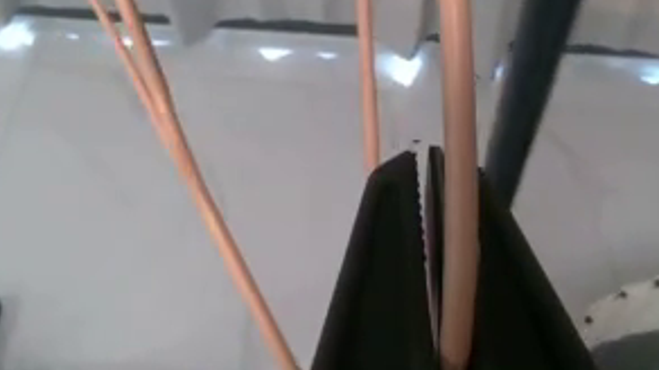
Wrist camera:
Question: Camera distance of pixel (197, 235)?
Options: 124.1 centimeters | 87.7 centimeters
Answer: 124.1 centimeters

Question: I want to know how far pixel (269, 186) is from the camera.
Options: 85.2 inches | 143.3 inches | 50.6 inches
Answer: 50.6 inches

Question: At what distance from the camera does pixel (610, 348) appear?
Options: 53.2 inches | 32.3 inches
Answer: 32.3 inches

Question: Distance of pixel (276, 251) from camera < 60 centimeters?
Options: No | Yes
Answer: No

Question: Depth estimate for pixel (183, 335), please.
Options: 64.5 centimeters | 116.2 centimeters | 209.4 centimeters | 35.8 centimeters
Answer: 116.2 centimeters

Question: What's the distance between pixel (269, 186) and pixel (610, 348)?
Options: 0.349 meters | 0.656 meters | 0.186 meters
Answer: 0.656 meters

